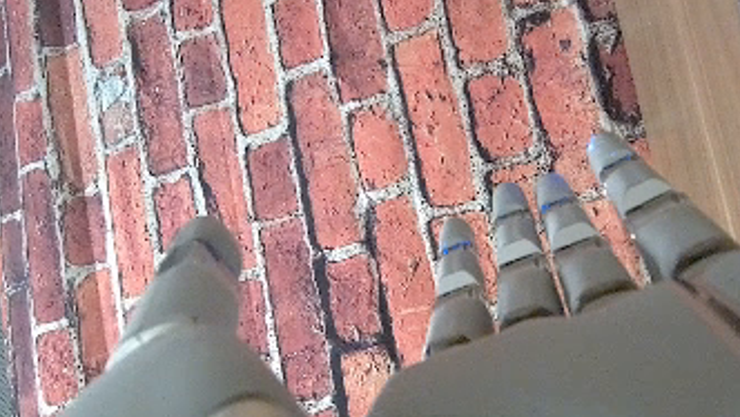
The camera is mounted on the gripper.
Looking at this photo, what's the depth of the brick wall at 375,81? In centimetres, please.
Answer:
About 55.9 cm.
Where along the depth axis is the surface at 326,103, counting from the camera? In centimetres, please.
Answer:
About 57.9 cm.
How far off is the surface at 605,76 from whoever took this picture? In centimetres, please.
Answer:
47.2 cm or so.
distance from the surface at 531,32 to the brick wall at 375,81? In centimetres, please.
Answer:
Roughly 17.6 cm in a straight line.
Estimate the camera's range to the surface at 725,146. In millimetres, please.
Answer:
Somewhere near 270 mm.
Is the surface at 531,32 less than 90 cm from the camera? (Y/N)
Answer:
Y
